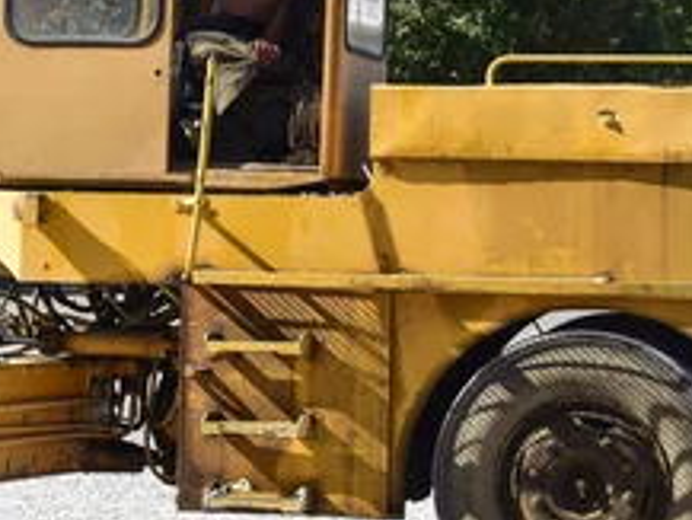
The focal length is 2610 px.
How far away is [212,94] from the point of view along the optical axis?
9395 millimetres

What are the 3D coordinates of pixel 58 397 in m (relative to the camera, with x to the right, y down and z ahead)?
(-1.07, 0.51, 9.73)

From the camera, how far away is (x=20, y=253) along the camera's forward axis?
30.8 feet

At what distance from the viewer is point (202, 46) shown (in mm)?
9548

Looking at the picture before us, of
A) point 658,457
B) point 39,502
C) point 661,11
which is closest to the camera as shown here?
point 658,457

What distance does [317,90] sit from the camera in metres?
9.64

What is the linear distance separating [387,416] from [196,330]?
2.43ft

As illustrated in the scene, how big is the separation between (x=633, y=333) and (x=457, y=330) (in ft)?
2.04

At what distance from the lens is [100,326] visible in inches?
390

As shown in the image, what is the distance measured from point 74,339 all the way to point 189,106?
1010mm

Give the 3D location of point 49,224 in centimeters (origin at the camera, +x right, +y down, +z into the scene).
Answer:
(-107, -13, 940)

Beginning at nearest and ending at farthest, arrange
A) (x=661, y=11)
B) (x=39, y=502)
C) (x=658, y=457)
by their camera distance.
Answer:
(x=658, y=457), (x=39, y=502), (x=661, y=11)

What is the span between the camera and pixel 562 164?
906 cm

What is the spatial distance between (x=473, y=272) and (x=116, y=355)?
150cm

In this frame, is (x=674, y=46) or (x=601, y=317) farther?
(x=674, y=46)

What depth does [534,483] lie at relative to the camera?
9128mm

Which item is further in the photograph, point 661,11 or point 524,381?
point 661,11

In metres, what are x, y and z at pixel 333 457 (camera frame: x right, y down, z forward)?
(-0.05, 0.69, 9.19)

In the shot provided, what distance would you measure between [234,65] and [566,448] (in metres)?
1.85

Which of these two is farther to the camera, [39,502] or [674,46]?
[674,46]

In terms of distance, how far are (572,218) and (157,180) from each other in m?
1.52

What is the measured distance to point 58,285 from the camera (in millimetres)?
9843

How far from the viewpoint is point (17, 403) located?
31.1 feet
